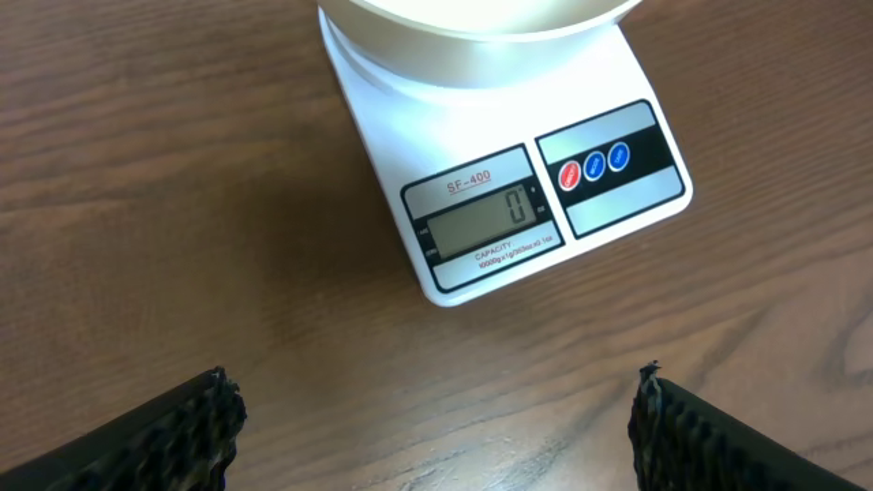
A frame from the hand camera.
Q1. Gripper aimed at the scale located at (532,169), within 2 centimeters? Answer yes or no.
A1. No.

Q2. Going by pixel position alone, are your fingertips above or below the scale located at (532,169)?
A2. The fingertips appear below the scale located at (532,169) in the 2D image.

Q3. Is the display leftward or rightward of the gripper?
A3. Relative to the end effector, the display falls on the right.

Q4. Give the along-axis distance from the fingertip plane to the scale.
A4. The along-axis distance from the fingertips to the scale works out to 14.5 centimeters.

